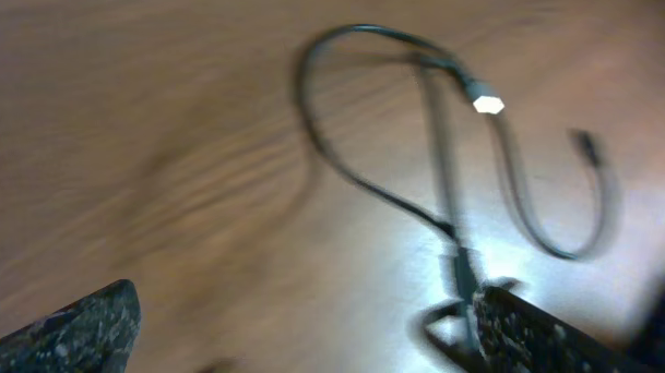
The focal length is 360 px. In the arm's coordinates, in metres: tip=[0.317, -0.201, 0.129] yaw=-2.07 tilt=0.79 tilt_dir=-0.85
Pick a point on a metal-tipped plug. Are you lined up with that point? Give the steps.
Metal-tipped plug: pixel (486, 101)
Going straight down, the gripper lands at: (241, 286)
Error right in the image ≈ 0.223 m
Error up in the image ≈ 0.170 m
Image right, in the arm's axes = (cos(yaw), sin(yaw)) = (cos(-2.07), sin(-2.07)) = (-0.479, -0.878)
Image up, in the arm's axes = (-sin(yaw), cos(yaw)) = (0.878, -0.479)
Move = error right * image right + error up * image up = 0.223 * (-0.479, -0.878) + 0.170 * (0.878, -0.479) = (0.042, -0.277) m
Target = tip + move = (0.317, -0.201) + (0.042, -0.277) = (0.359, -0.478) m
Distance to move = sqrt(0.042^2 + (-0.277)^2) = 0.280 m
Lined up (within 0.02 m)? 0.280 >= 0.02, so no
